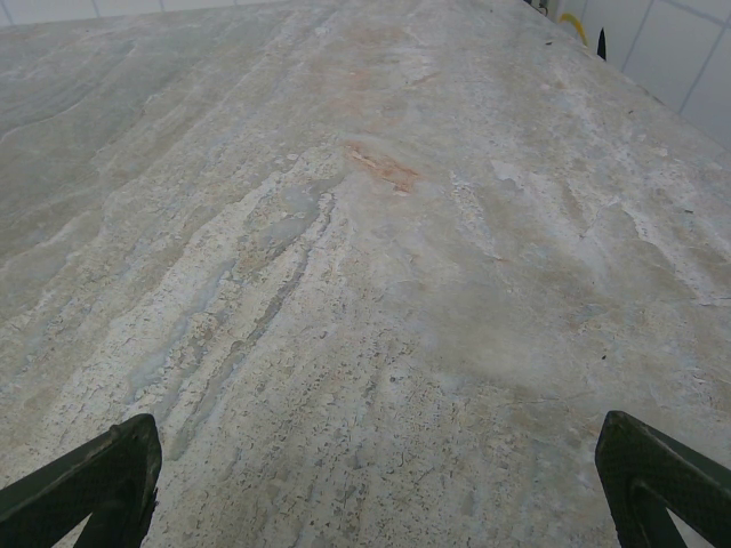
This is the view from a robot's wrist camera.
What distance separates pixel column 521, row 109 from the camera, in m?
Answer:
0.27
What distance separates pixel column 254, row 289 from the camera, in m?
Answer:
0.17
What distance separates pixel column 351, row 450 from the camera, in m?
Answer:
0.13
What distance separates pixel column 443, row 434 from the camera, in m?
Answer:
0.13
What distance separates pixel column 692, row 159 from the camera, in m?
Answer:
0.23
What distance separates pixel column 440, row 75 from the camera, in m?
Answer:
0.30
